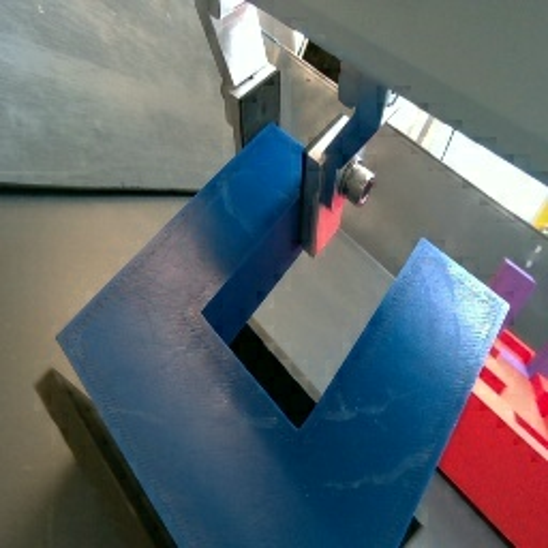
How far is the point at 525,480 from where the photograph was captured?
21.4cm

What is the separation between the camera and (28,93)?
0.760ft

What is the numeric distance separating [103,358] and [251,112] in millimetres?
87

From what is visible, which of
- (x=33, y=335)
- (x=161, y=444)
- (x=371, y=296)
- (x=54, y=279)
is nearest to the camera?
(x=161, y=444)

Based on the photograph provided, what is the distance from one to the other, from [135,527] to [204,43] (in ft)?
1.371

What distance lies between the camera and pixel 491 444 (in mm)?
221

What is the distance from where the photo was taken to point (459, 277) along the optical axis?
106 millimetres

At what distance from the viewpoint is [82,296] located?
0.628ft

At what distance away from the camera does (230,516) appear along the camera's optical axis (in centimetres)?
7.8

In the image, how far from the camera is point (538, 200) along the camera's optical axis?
516mm

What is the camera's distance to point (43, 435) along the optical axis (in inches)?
5.22

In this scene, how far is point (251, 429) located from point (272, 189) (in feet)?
0.214

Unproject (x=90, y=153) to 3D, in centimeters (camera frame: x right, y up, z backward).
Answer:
(-14.1, 7.2, -26.4)

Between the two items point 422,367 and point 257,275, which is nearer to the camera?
point 422,367

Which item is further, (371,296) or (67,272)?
(371,296)

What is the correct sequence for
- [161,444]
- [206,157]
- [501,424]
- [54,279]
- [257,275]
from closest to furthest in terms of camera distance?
[161,444], [257,275], [54,279], [501,424], [206,157]

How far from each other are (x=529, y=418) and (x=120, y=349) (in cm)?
31.7

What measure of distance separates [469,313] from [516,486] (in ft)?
0.599

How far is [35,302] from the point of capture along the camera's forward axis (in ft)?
0.567

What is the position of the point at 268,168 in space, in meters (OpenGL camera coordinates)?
(0.000, 0.030, -0.128)

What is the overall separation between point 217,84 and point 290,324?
26.5 centimetres

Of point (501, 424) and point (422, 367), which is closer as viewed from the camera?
point (422, 367)

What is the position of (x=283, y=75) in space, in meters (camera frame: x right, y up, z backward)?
(0.028, 0.265, -0.595)
